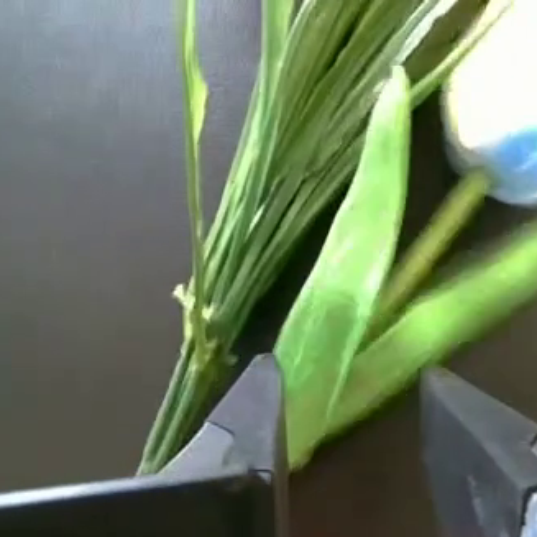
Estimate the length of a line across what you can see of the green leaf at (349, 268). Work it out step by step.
Actual size ≈ 1.5 cm
Edges: (319, 256), (381, 282)
Size in pixels = √((381 - 319)² + (282 - 256)²) = 67 px
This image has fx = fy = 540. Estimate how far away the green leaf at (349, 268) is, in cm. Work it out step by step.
Depth = focal length · actual size / size in pixels = 540 · 1.5 / 67 = 12.1 cm
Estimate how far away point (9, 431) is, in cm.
14.6
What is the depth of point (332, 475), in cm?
13.3
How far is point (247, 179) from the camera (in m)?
0.129
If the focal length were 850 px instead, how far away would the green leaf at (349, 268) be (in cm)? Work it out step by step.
Depth = focal length · actual size / size in pixels = 850 · 1.5 / 67 = 19.0 cm
